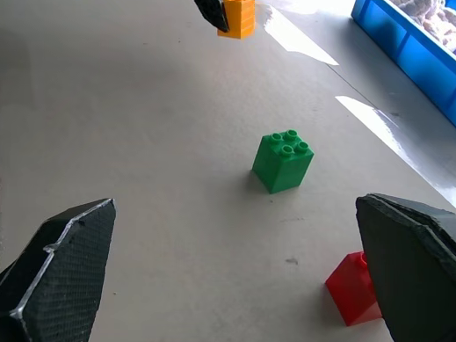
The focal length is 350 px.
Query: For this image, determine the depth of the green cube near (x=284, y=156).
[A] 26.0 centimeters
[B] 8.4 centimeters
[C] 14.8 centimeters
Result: [A] 26.0 centimeters
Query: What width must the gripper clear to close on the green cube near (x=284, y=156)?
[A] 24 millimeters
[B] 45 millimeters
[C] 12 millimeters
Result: [B] 45 millimeters
